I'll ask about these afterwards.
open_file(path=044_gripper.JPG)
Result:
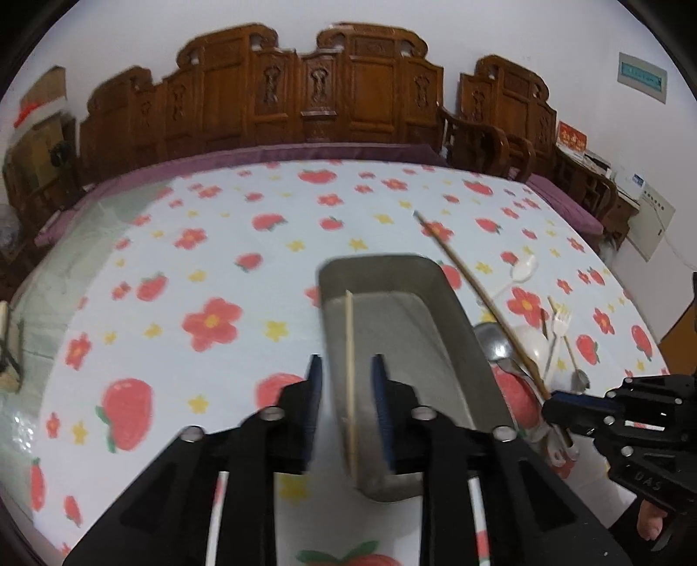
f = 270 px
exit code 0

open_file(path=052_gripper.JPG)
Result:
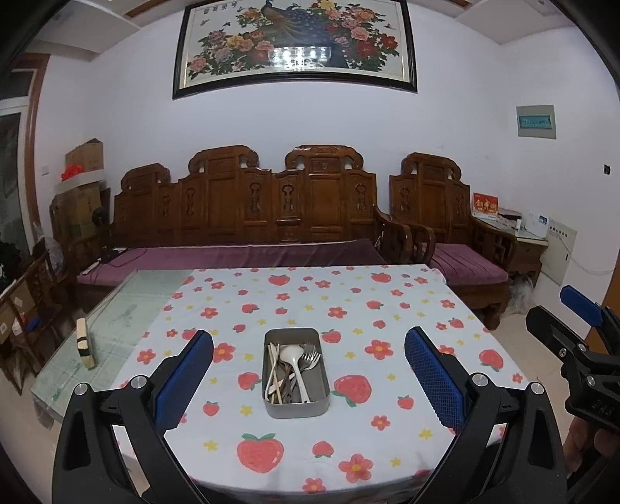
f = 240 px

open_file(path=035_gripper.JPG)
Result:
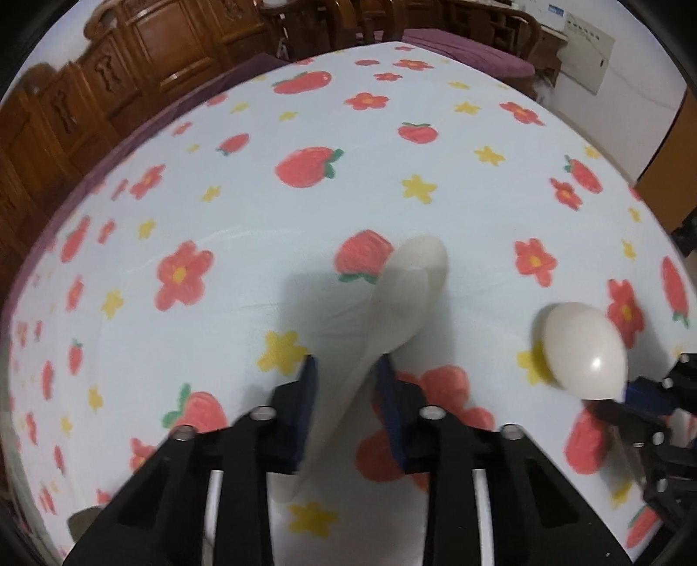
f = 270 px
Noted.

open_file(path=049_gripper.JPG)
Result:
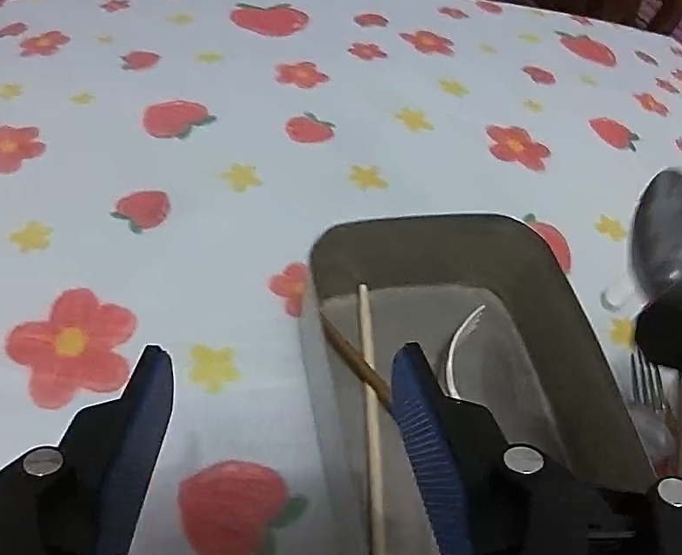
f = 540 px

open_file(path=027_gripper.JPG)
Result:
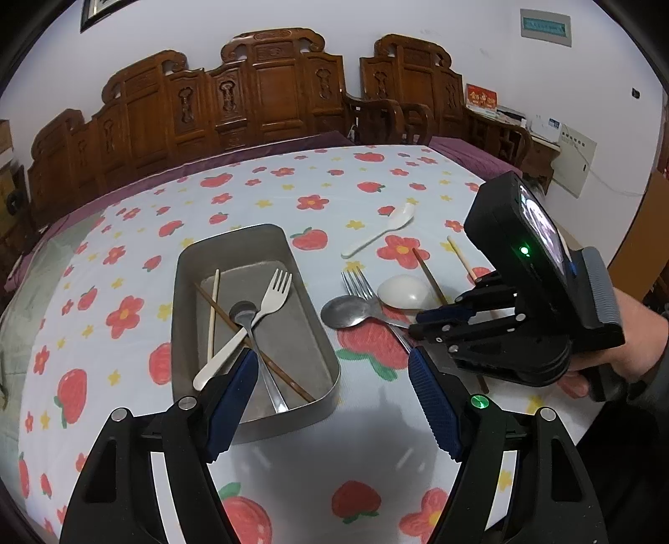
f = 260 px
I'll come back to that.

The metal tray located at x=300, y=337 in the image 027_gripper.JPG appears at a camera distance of 23.9 centimetres.
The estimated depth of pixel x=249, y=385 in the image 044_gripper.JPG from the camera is 21.5 centimetres.
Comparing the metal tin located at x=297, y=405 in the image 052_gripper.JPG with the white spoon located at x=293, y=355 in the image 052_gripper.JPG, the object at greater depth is the white spoon.
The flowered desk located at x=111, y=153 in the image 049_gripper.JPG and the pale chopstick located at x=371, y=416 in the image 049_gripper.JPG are 24.5 centimetres apart.
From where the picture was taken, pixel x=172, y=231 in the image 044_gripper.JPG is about 37.3 centimetres away.
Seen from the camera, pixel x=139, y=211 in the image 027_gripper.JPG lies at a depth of 45.6 centimetres.
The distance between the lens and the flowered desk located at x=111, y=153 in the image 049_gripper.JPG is 33.6 centimetres.
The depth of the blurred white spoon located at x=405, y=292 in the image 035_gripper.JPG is 13.1 centimetres.
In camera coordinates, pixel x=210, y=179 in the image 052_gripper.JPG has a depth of 148.9 centimetres.
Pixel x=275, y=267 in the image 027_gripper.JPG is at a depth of 30.8 centimetres.
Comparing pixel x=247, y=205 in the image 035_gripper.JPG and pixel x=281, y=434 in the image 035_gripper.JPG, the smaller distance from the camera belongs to pixel x=281, y=434 in the image 035_gripper.JPG.
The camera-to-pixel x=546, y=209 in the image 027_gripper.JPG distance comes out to 130.6 centimetres.
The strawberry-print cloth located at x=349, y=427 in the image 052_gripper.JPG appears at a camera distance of 35.3 centimetres.
